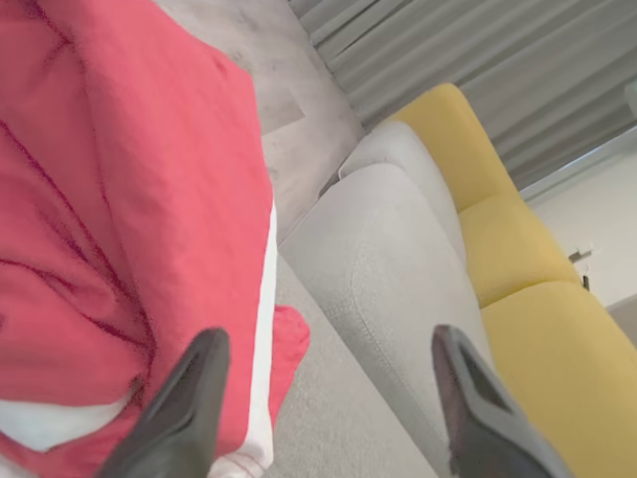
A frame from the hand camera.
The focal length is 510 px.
The distance separating the surface at (326, 428) and the surface at (297, 460) is roughly 5 centimetres.
Seen from the camera, the garment near (3, 196) lies at a depth of 14 centimetres.
The camera is separated from the surface at (326, 428) by 32 centimetres.
Looking through the camera, the surface at (140, 256) is about 15 centimetres away.
Looking through the camera, the surface at (584, 114) is about 346 centimetres away.
